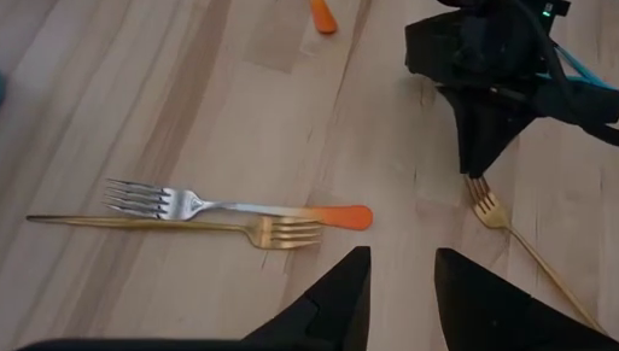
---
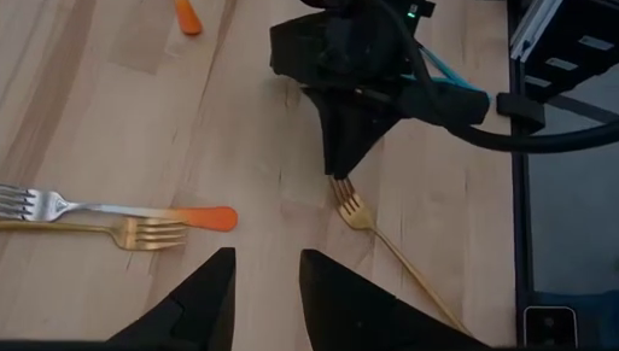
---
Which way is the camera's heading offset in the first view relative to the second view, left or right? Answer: Left
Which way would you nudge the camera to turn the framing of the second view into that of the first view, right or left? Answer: Left
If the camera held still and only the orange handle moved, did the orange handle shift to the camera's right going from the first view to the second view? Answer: No
